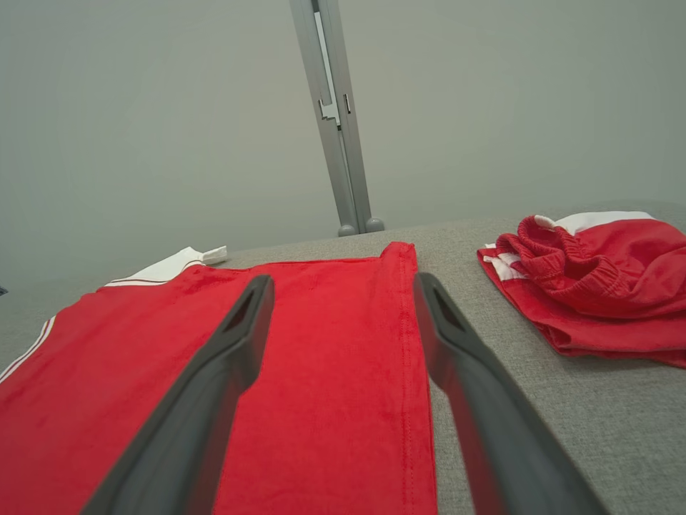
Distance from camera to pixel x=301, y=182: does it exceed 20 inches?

yes

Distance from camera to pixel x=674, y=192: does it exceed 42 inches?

no

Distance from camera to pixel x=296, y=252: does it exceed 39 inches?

no

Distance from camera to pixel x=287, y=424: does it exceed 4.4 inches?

yes

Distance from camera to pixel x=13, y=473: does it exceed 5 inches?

yes

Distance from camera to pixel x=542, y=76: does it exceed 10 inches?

yes

